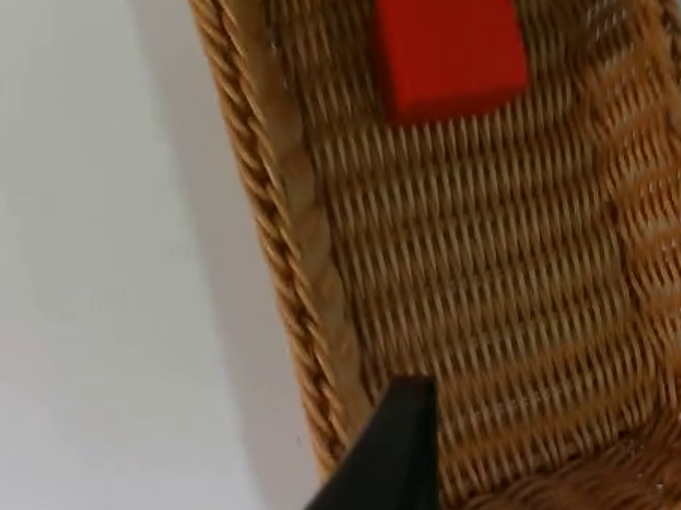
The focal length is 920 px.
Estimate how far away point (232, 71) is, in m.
0.335
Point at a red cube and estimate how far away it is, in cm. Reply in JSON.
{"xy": [450, 39], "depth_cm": 34.9}
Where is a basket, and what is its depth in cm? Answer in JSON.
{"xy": [540, 253], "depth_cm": 40.4}
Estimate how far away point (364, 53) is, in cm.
39.6
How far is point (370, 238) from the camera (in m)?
0.391
